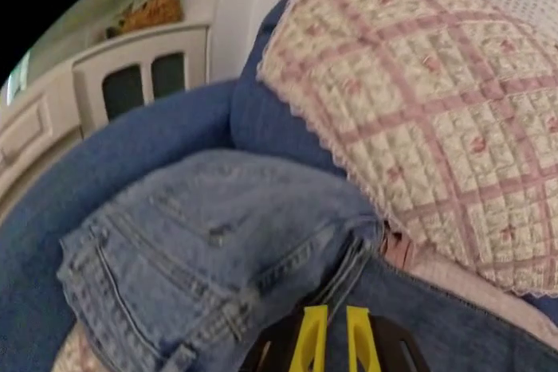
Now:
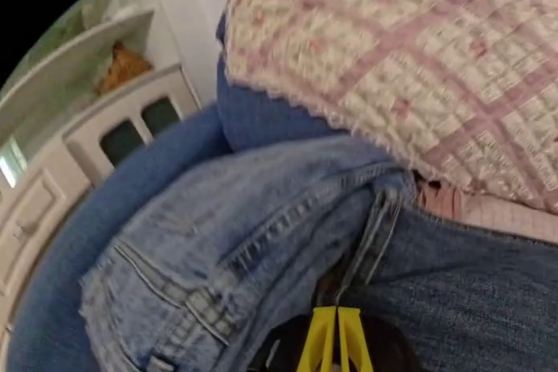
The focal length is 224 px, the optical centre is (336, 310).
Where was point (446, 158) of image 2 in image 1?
[413, 219]
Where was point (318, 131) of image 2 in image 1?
[320, 162]
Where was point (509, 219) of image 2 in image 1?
[445, 276]
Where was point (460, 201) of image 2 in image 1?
[412, 252]
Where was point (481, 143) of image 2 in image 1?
[443, 218]
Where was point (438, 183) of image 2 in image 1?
[399, 235]
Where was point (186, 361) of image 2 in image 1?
[207, 352]
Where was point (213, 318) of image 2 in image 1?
[239, 323]
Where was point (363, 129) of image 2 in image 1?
[357, 175]
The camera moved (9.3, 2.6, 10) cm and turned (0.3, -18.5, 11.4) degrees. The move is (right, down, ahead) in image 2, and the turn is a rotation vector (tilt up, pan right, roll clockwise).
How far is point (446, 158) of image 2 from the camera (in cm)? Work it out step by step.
In image 1: (413, 219)
Lens distortion: too large to triangulate
Estimated depth ≈ 39.5 cm
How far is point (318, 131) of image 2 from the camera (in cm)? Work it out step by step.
In image 1: (320, 162)
Lens distortion: too large to triangulate
Estimated depth ≈ 43.3 cm
